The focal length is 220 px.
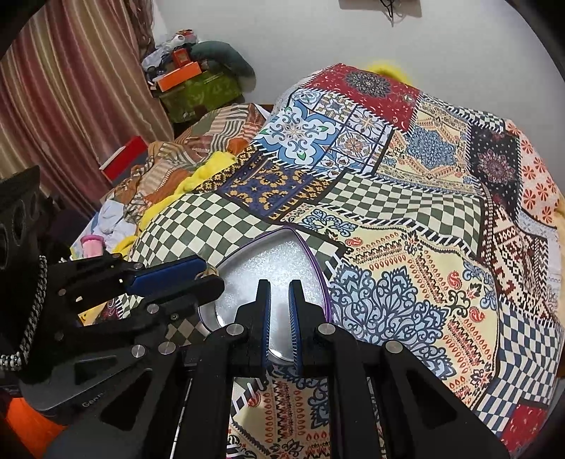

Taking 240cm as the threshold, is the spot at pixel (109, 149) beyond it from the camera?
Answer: no
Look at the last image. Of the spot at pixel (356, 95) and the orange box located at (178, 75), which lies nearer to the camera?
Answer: the spot at pixel (356, 95)
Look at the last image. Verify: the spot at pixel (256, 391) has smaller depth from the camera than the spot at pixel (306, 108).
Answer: yes
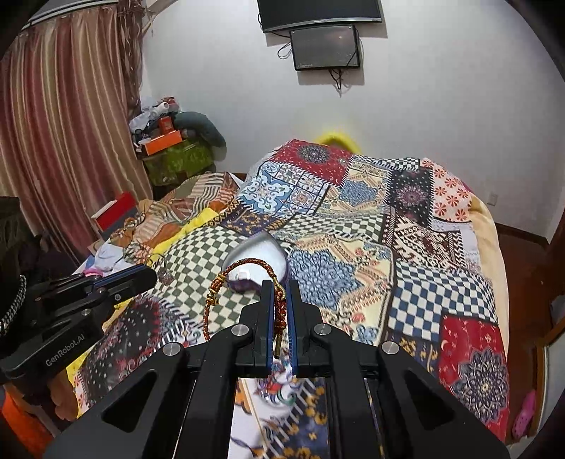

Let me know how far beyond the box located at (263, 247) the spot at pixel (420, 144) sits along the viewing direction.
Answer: 70.1cm
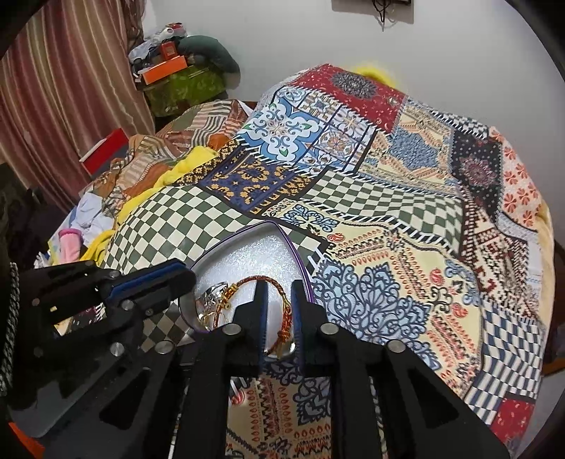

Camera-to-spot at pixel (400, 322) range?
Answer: 14.1cm
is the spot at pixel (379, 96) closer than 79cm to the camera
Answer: yes
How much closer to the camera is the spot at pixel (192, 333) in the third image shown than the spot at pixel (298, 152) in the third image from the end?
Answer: 17.0cm
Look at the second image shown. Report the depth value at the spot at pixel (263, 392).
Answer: 17.4cm
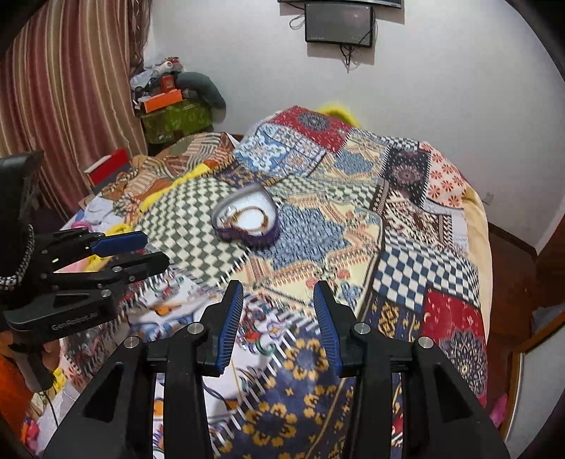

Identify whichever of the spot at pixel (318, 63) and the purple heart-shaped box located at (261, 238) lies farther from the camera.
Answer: the spot at pixel (318, 63)
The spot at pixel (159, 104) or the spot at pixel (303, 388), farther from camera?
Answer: the spot at pixel (159, 104)
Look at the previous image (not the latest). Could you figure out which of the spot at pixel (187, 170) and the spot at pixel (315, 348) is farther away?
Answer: the spot at pixel (187, 170)
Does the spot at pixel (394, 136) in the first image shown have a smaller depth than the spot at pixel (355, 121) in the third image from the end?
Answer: yes
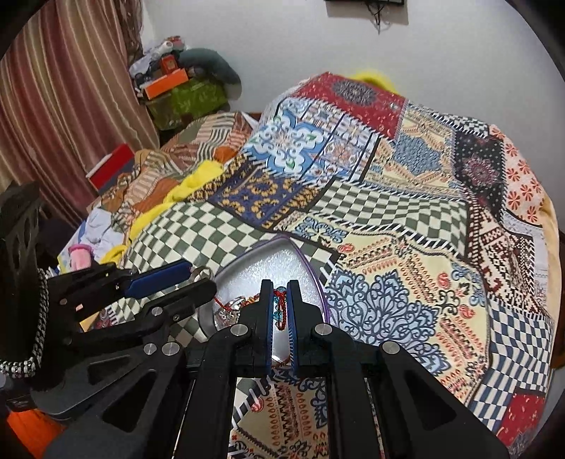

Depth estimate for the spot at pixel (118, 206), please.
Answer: 61.9cm
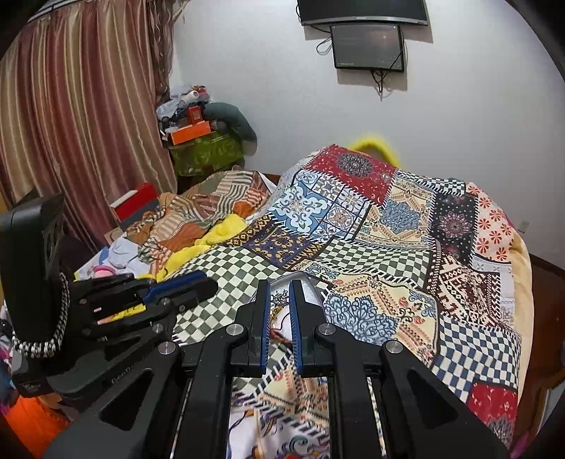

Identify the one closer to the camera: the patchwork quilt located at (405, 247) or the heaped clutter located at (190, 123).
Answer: the patchwork quilt
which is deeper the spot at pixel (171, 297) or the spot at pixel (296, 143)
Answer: the spot at pixel (296, 143)
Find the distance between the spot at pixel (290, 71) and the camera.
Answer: 113.0cm
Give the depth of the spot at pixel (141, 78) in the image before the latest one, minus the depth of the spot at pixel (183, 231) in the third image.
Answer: 83.7cm
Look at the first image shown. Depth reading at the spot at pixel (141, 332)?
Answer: 8.2cm
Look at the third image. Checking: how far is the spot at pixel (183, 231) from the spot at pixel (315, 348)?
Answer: 17.7cm
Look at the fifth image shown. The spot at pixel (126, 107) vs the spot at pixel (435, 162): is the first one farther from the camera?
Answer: yes
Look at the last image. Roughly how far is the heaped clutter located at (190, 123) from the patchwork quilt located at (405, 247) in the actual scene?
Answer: 146.3cm
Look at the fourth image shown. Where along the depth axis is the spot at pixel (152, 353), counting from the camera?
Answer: 6.3cm
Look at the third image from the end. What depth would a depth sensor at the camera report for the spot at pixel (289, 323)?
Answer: 20.5cm
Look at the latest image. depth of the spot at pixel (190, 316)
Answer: 28.7cm
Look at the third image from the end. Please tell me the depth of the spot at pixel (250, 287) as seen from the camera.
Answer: 23.7cm
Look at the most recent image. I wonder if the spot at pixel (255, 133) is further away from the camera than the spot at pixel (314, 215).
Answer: yes
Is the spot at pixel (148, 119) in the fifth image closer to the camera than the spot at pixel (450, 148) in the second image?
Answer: no
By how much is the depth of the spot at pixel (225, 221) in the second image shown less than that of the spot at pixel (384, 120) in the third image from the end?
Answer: 62.0cm
